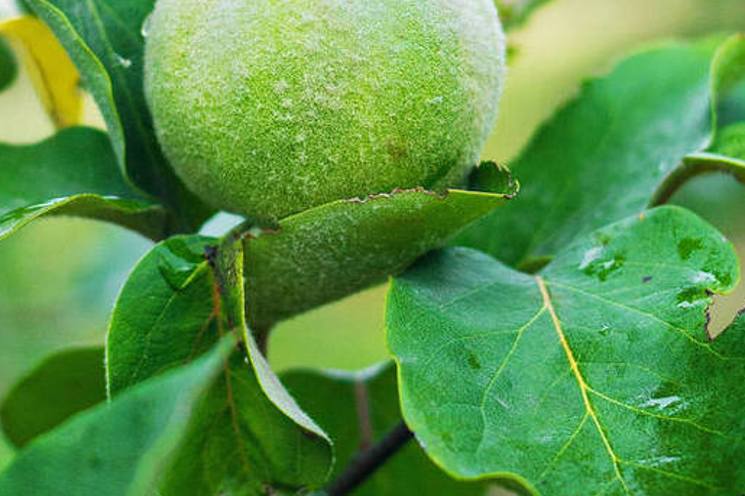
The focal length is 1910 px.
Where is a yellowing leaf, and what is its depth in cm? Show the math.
Pixel: (47, 68)
Edge pixels: (18, 18), (77, 122)
Span in the image = sqrt((77 - 18)^2 + (122 - 18)^2) = 120 px
True span: about 2.7 cm
Distance = focal length * true span / span in the image = 1910 * 2.7 / 120 = 43.0 cm
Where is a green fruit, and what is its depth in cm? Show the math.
Pixel: (323, 60)
Edge pixels: (149, 106), (496, 13)
Span in the image = sqrt((496 - 149)^2 + (106 - 13)^2) = 359 px
True span: about 6.4 cm
Distance = focal length * true span / span in the image = 1910 * 6.4 / 359 = 34.1 cm
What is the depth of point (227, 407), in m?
0.342
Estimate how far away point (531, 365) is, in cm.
33.1
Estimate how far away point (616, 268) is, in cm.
34.7
